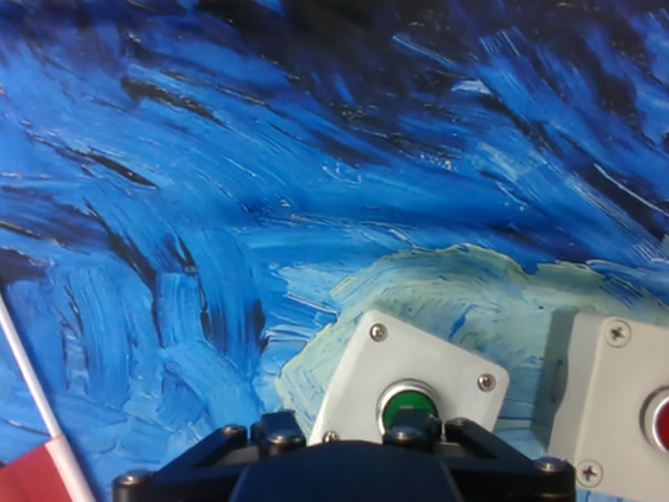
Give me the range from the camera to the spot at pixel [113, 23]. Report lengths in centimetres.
36.2 cm
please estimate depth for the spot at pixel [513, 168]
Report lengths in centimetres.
34.3 cm
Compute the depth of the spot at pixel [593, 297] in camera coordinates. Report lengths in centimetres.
33.6 cm
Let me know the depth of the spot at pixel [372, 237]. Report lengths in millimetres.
344 mm
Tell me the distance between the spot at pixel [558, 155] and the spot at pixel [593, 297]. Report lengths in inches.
3.1 in
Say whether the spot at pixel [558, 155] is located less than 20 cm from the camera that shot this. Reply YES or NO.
NO
